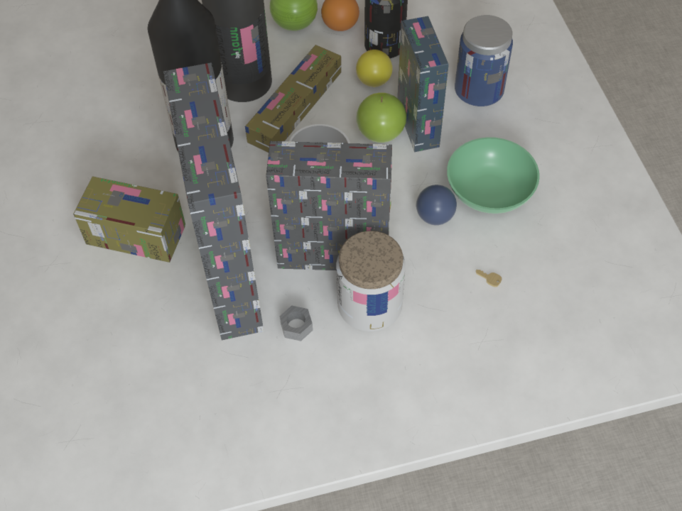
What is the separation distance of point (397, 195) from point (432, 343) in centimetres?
24.4

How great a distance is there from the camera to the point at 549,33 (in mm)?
1582

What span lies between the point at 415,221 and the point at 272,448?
389 mm

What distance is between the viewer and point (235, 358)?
1.266 metres

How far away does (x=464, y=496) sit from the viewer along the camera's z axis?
2.106m

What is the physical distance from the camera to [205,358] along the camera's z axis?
1.266 meters

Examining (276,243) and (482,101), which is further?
(482,101)

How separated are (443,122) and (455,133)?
28 millimetres

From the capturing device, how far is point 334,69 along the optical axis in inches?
59.56

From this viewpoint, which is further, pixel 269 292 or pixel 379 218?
pixel 269 292

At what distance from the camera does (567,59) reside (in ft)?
5.083

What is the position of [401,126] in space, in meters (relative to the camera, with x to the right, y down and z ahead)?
(0.089, -0.189, 1.427)

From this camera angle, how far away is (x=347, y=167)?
117.1cm

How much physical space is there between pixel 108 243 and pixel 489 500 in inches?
44.46

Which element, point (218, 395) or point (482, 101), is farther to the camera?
point (482, 101)

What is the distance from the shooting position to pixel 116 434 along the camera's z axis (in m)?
1.210

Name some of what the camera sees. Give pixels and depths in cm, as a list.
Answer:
- jar (483, 60): 140.9 cm

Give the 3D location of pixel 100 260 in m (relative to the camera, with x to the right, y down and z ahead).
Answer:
(-0.334, 0.006, 1.353)
